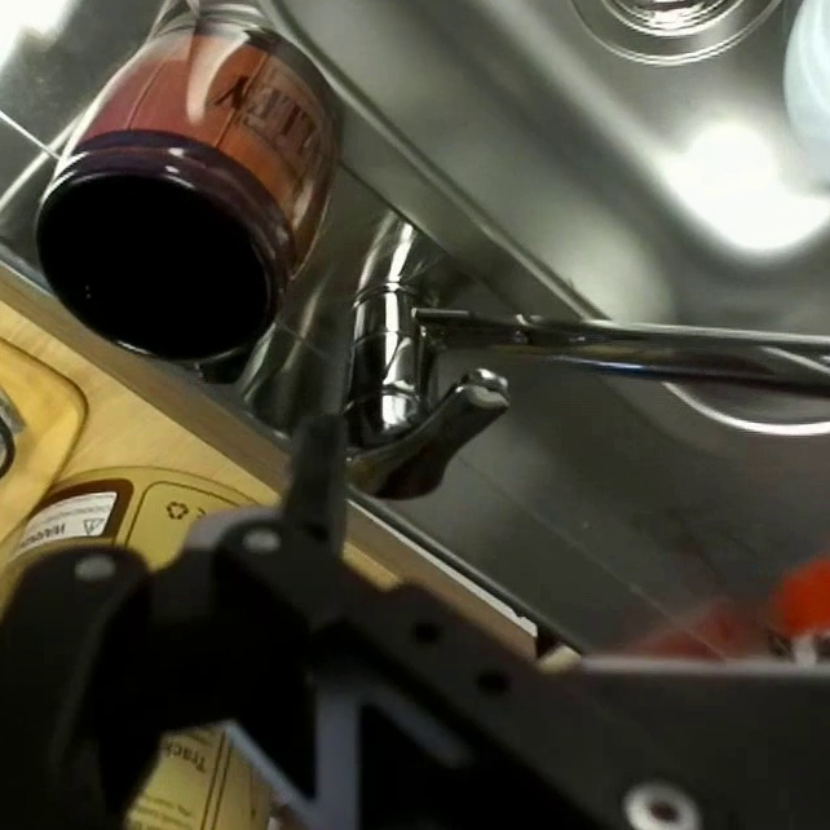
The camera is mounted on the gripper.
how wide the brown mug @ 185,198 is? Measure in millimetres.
88 mm
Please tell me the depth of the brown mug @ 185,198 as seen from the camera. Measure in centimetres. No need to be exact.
31 cm
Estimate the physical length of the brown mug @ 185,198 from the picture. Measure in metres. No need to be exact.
0.13 m
